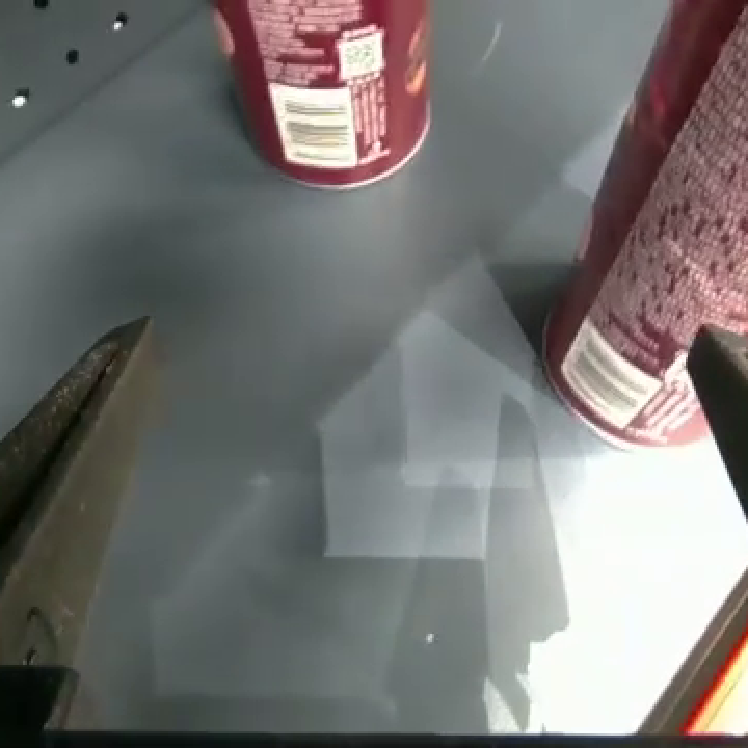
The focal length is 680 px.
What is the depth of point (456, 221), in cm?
23.8
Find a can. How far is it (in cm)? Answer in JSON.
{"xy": [327, 55], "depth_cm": 19.3}
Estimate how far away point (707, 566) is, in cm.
19.3
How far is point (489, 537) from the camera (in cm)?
19.5
